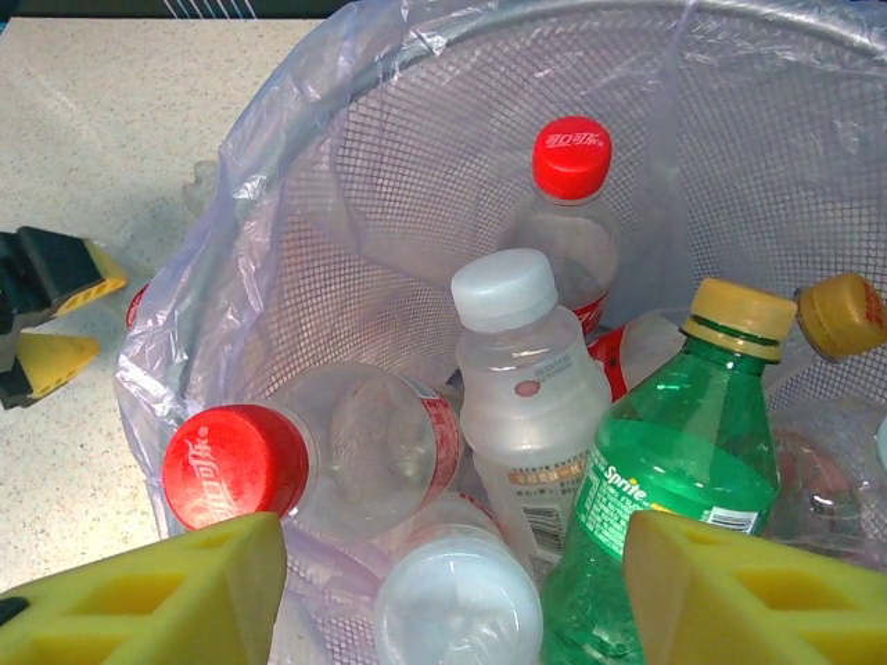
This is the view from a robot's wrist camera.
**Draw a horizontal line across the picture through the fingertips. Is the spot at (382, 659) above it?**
No.

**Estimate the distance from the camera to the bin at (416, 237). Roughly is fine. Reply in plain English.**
Roughly 10 in from the viewpoint.

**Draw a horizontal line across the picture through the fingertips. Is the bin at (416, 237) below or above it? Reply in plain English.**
In the picture, the bin at (416, 237) is above the fingertips.

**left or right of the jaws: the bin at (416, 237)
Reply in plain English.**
Going by the photo, left.

